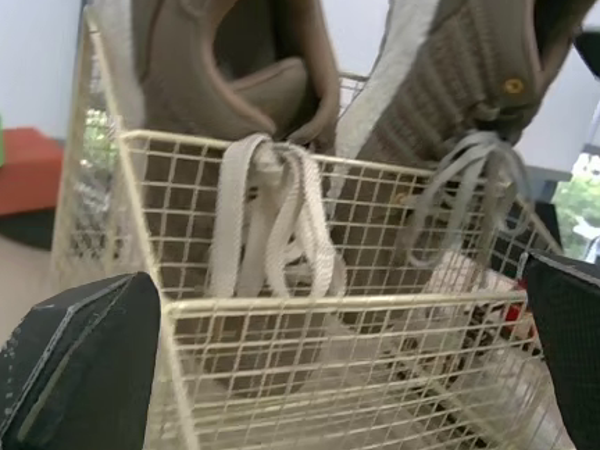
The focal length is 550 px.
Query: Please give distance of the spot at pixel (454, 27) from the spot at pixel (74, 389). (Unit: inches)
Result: 8.9 inches.
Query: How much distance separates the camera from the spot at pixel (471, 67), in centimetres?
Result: 24.6 centimetres.
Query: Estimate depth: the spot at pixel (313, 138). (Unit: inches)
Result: 9.3 inches.
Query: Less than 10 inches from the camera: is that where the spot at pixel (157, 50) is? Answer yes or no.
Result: Yes.
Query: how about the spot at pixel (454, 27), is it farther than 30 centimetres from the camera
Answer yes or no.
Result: No.
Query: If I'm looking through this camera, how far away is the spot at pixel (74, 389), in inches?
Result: 2.4 inches.
